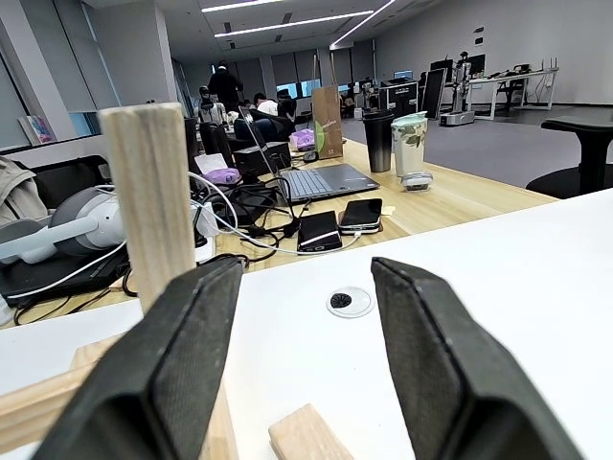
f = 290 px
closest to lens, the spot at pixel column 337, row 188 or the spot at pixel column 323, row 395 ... the spot at pixel column 323, row 395
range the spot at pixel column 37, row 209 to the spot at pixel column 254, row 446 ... 1.24 m
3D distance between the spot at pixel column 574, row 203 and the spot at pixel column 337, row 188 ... 0.48 m
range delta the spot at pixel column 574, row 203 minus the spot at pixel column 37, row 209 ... -0.51 m
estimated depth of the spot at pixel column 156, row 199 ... 0.09 m
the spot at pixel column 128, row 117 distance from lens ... 0.08 m
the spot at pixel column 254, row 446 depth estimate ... 0.22 m
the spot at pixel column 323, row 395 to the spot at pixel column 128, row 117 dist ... 0.24 m
